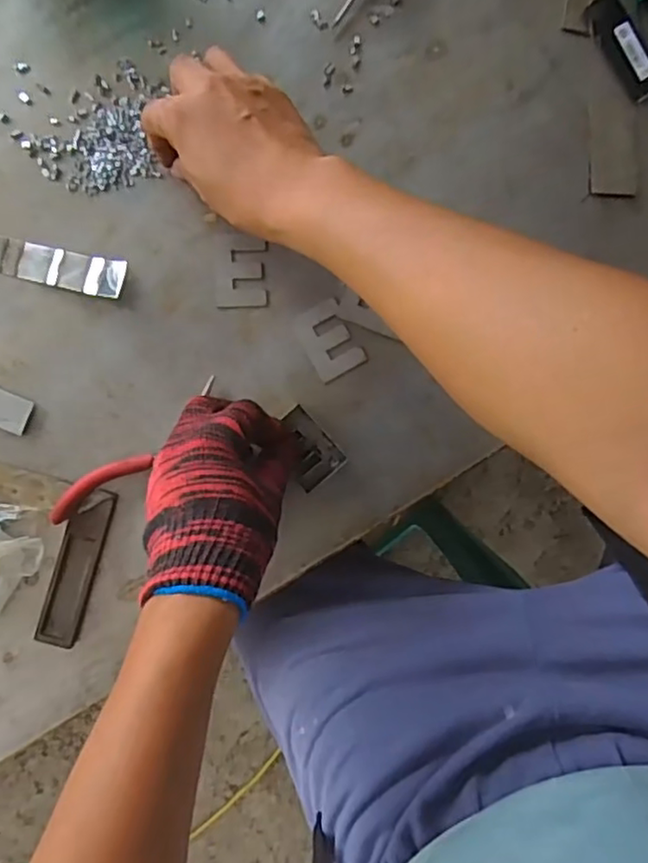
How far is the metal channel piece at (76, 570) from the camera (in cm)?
45.2
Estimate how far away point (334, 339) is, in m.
0.46
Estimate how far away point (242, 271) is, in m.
0.46
